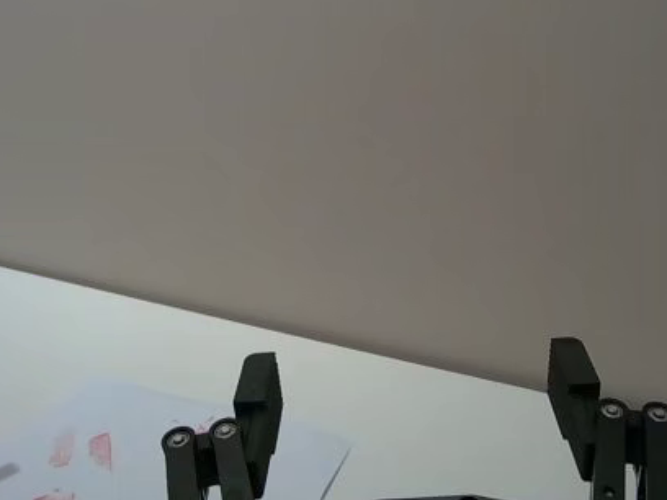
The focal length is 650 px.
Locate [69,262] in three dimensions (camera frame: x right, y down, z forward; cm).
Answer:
(-23.6, 1.0, 60.4)

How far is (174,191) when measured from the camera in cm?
51.9

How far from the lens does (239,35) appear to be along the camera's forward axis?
43.1 centimetres

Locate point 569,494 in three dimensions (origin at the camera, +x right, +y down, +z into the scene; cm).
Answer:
(13.9, 14.4, 37.7)

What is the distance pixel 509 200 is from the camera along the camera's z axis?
0.407 metres

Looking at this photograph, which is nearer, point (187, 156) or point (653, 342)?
point (653, 342)

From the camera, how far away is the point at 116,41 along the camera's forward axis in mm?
474

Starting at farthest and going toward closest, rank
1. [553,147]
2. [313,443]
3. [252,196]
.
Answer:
1. [252,196]
2. [313,443]
3. [553,147]

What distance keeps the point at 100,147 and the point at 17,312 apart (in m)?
0.156

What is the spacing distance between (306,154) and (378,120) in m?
0.062

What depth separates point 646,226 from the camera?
376 mm

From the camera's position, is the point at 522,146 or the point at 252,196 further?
the point at 252,196

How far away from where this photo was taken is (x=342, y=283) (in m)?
0.493

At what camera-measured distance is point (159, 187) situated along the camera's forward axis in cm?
52.3

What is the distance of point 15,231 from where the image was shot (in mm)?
614

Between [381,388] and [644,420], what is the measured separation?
33.3cm

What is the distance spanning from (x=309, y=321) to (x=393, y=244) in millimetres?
107

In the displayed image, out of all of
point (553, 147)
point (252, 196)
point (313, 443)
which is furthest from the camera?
point (252, 196)

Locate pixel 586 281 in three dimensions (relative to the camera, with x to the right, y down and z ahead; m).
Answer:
(0.165, 0.021, 0.410)

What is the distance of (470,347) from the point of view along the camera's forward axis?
472mm

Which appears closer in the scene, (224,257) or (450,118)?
(450,118)

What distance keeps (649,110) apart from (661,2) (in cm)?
5.9

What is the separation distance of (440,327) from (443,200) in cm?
10.3
